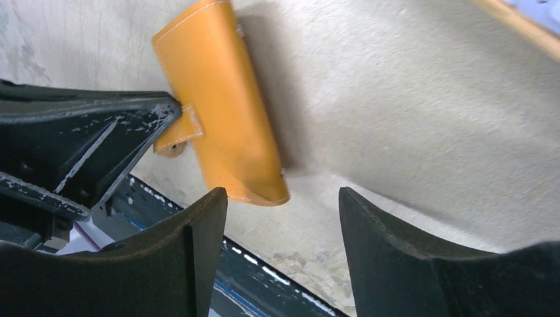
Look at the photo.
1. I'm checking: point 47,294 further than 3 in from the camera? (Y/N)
N
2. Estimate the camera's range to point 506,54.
That's 104 mm.
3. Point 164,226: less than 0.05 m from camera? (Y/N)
N
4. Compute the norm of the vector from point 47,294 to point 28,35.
It's about 338 mm.
